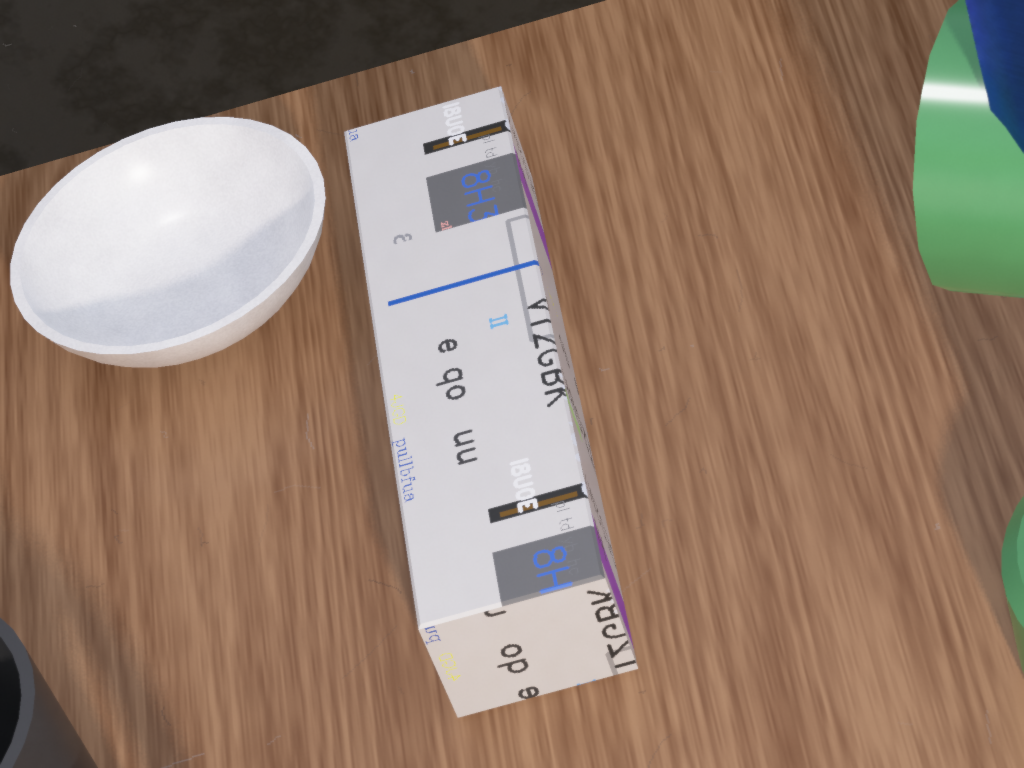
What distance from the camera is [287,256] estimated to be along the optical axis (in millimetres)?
828

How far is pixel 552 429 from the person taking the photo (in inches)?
28.18

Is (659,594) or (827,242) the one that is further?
(827,242)

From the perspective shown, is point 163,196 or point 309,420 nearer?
point 309,420

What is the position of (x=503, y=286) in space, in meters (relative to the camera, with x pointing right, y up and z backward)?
(-0.002, 0.025, -0.754)

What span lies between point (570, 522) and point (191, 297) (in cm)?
18.0

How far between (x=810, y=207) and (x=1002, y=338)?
75 millimetres

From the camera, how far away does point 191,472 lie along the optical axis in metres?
0.789

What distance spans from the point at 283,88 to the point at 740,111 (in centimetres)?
43.1

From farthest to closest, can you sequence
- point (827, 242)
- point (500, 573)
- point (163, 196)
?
point (163, 196) > point (827, 242) > point (500, 573)

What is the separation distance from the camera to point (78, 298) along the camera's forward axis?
834mm

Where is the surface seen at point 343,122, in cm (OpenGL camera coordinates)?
(-5.0, 7.7, -87.1)

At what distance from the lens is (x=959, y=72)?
0.552 meters

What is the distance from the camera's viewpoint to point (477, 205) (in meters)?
0.777

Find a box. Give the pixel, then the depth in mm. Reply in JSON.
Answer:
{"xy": [483, 410], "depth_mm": 726}

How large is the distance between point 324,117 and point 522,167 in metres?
0.095

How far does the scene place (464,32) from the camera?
1.220 meters

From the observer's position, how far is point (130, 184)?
0.851 meters
